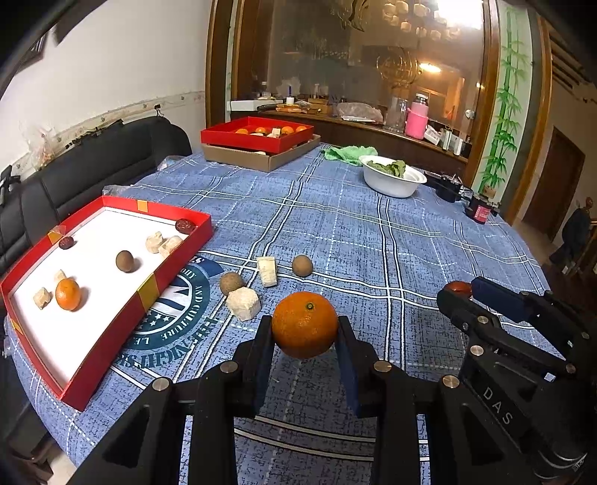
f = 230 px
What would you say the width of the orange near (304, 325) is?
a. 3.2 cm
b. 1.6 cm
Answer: a.
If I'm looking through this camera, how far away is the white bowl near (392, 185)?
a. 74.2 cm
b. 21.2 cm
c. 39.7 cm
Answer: c.
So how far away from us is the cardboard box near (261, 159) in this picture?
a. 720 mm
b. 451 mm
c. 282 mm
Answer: b.
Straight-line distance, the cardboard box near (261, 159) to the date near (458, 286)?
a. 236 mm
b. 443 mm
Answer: b.
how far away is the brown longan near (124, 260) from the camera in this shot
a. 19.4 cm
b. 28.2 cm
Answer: a.
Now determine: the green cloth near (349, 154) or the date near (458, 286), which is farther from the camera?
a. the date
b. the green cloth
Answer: b.
